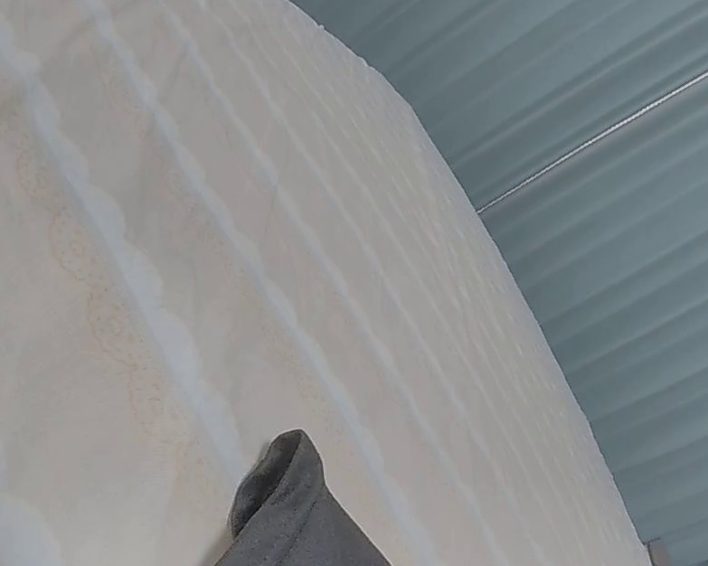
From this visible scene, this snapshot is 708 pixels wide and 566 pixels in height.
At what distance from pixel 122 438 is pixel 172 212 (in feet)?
0.346

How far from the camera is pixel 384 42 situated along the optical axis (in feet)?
5.042

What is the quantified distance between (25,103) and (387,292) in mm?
262

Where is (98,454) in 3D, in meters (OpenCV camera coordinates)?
(-0.071, 0.046, 0.112)

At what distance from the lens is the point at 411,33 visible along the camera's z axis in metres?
1.498

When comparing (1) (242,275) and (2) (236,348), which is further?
(1) (242,275)

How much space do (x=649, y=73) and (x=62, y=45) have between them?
154.1 cm

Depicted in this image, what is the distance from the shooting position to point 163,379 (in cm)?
14.5

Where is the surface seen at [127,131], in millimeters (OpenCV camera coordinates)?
(-101, -71, 197)

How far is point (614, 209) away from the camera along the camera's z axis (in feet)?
4.352

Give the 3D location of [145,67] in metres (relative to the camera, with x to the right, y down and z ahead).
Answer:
(-0.114, -0.123, 0.240)

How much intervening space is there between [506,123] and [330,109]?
3.541 feet

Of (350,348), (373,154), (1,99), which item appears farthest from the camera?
(373,154)

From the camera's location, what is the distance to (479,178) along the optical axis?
1.470 metres

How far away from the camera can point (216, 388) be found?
0.162 meters

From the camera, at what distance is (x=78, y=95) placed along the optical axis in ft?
0.599

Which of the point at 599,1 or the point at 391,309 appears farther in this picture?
the point at 599,1

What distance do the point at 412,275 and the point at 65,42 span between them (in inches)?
12.67

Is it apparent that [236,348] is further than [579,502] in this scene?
No

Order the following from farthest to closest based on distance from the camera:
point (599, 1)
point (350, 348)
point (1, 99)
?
point (599, 1)
point (350, 348)
point (1, 99)

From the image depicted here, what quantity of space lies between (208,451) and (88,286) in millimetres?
67

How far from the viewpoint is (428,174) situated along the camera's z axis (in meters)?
0.844

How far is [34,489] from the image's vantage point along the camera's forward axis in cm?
9.3
